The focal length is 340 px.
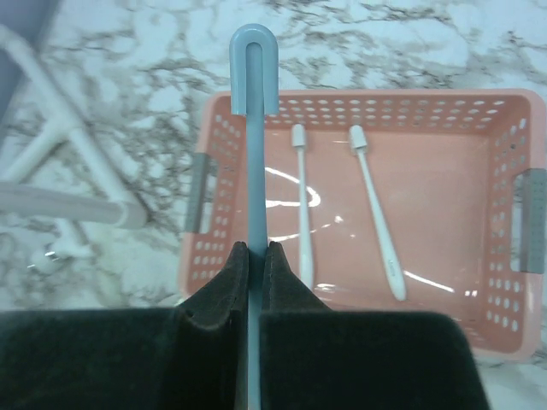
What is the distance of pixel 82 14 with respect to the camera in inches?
20.64

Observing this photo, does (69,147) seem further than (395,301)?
Yes

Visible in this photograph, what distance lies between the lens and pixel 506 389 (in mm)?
303

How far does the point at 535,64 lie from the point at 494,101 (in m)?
0.116

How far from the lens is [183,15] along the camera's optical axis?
1.541 ft

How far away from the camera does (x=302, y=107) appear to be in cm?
34.1

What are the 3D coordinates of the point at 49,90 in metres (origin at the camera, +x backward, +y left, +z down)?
(-0.486, 0.333, -0.171)

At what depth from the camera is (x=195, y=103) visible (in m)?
0.443

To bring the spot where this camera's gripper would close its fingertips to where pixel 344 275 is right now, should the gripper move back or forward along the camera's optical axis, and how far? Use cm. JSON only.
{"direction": "forward", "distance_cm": 20.6}

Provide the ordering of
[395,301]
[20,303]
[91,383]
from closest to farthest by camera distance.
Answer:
[91,383], [395,301], [20,303]

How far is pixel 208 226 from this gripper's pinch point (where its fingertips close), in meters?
0.217

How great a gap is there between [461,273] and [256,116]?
30.0 cm

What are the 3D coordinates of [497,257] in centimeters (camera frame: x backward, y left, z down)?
(-29.6, -19.7, 4.5)

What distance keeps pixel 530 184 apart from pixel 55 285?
557 millimetres

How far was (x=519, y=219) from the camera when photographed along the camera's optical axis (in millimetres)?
274

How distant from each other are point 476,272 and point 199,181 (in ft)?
0.932

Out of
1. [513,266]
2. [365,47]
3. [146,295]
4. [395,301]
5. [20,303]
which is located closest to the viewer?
[513,266]

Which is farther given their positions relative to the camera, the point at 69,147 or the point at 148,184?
the point at 69,147

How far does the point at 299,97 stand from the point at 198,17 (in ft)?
0.815

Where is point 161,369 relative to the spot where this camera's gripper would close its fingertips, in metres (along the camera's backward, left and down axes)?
(0.107, 0.009, 0.001)

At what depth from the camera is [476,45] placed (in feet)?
1.174

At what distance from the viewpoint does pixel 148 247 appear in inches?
16.93

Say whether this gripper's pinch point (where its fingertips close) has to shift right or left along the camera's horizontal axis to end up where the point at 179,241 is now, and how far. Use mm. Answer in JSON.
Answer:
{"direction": "left", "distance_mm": 115}

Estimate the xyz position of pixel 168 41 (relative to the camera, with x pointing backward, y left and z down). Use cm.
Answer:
(-47.0, 15.2, -23.5)

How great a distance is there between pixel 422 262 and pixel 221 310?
0.306 metres

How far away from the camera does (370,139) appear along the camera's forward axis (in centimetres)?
36.9
